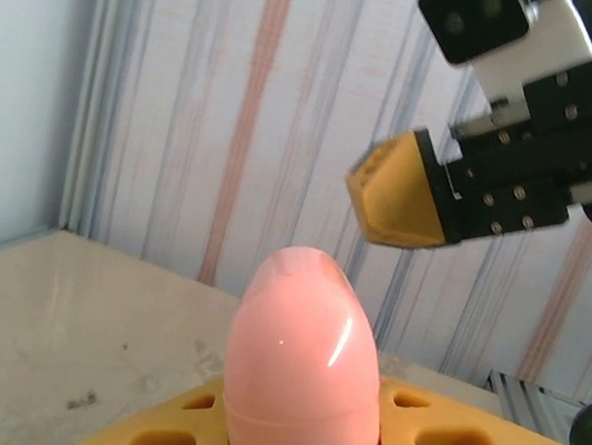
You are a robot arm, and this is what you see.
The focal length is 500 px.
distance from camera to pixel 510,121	0.243 meters
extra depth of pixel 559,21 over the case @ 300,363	0.161 meters
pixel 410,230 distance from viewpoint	0.231 meters
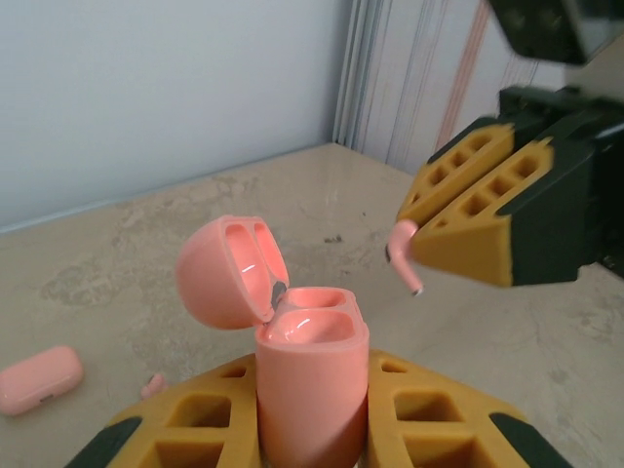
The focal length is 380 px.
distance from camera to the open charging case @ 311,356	0.061 meters
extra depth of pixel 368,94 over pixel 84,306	0.484 meters
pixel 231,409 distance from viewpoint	0.064 meters
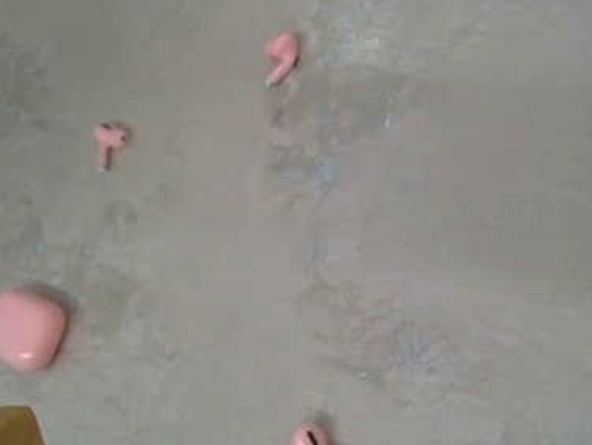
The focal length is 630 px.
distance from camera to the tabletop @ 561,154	0.275 meters
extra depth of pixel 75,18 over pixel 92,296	0.118 meters
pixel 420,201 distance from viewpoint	0.305 meters
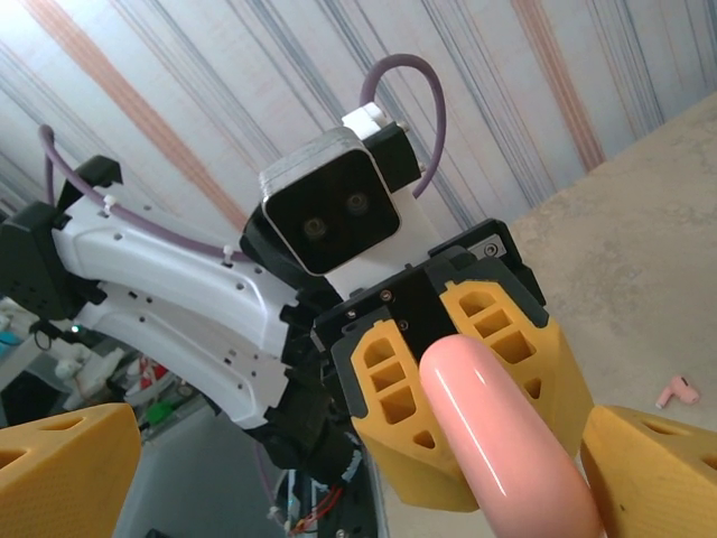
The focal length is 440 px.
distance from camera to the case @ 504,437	0.093 meters
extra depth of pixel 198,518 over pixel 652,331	0.207 meters
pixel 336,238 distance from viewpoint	0.164 meters
